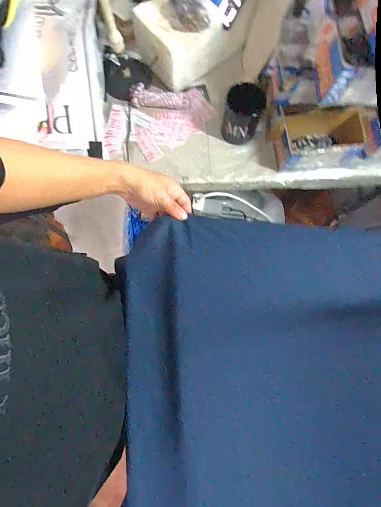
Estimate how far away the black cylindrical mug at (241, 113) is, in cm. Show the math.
Edge pixels: (249, 82), (238, 145)
Actual size ~ 13.7 cm
Size in pixels = sqrt((249 - 238)**2 + (145 - 82)**2) = 64 px
Focal length ~ 280 px
Depth = focal length * actual size / size in pixels = 280 * 13.7 / 64 = 59.9 cm
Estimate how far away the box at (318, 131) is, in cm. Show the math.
Edge pixels: (267, 141), (361, 114)
Actual size ~ 20.8 cm
Size in pixels = sqrt((361 - 267)**2 + (141 - 114)**2) = 98 px
Depth = focal length * actual size / size in pixels = 280 * 20.8 / 98 = 59.4 cm
